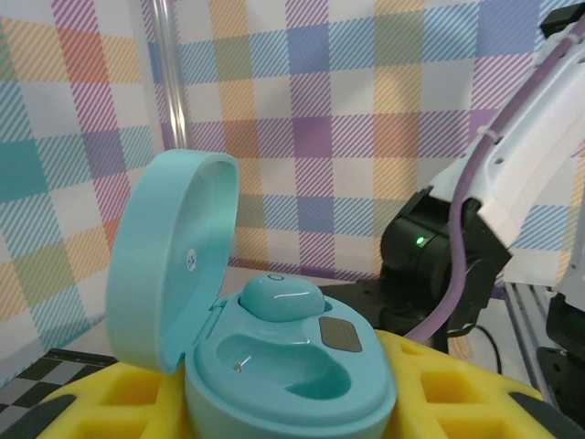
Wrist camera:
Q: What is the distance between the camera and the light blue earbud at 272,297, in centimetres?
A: about 8.3 cm
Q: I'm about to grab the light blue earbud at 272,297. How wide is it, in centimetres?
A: about 1.1 cm
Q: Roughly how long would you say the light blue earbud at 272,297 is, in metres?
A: about 0.020 m
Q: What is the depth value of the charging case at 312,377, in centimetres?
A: about 6.9 cm
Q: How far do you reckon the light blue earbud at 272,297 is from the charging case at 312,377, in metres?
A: about 0.020 m
